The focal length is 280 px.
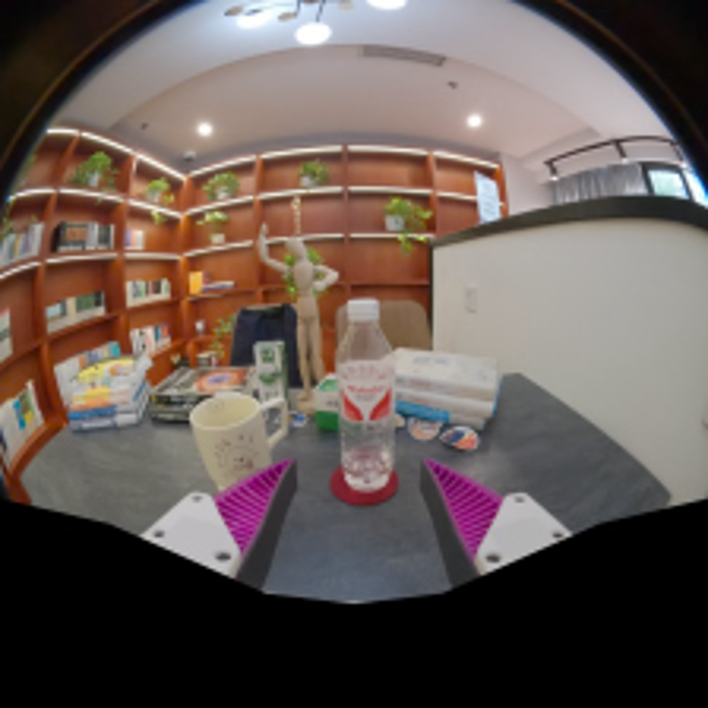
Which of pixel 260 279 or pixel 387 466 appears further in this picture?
pixel 260 279

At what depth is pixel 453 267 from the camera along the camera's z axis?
3.660 feet

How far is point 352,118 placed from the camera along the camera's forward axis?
1684 millimetres

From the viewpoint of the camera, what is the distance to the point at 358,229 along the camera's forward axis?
2366mm

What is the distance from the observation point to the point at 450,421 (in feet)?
1.489

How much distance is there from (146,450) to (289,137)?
2.671 meters

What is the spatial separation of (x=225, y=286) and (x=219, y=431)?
2.444 metres

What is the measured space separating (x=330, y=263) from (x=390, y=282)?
57.1 centimetres

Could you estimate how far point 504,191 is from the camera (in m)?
2.087

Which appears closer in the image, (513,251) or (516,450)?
(516,450)

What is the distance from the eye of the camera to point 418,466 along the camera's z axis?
36.2 cm

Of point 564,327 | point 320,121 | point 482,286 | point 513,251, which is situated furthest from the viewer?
point 320,121

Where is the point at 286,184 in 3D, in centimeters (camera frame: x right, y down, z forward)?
(-64.5, -157.6, 218.8)

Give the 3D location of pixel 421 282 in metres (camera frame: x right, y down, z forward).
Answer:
(0.616, -0.646, 2.441)

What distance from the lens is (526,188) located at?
203.0cm

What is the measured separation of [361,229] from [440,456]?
2375 mm

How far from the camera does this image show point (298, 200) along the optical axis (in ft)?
7.170

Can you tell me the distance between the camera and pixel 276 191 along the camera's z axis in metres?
2.061

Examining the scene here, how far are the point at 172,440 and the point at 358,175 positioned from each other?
8.546 ft

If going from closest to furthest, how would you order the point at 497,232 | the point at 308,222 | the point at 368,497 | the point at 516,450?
the point at 368,497, the point at 516,450, the point at 497,232, the point at 308,222

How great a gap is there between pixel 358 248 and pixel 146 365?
2172 mm

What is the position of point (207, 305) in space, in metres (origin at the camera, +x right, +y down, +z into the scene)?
(-1.478, -0.480, 2.457)

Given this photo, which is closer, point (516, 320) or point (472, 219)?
point (516, 320)
